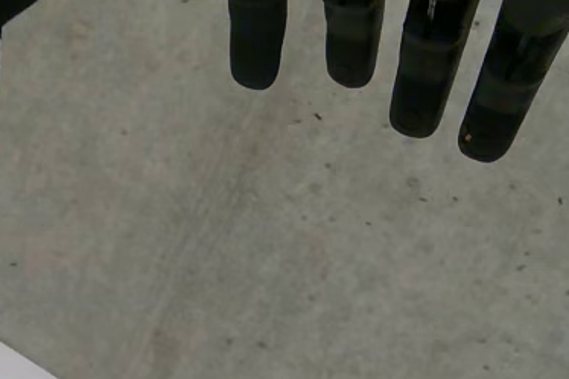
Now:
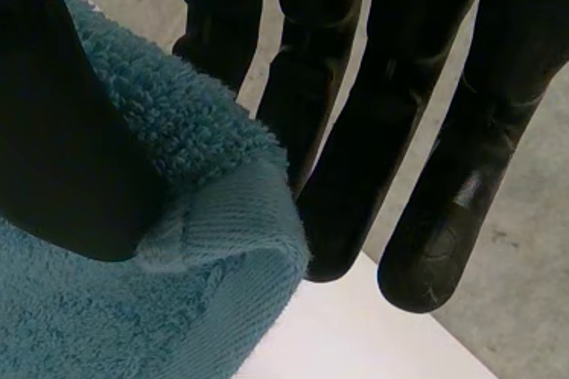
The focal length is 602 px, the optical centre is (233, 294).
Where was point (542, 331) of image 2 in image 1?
out of view
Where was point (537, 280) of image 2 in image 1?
out of view
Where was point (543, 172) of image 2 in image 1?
out of view
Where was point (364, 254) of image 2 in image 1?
out of view
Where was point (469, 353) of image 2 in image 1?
out of view
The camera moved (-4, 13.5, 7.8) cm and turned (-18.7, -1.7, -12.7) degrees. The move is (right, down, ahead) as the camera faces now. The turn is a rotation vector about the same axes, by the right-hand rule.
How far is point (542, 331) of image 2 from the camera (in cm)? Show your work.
Match in image 1: out of view, so can't triangulate
Depth ≈ 60.9 cm
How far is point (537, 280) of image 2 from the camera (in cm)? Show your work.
Match in image 1: out of view, so can't triangulate
Depth ≈ 59.9 cm
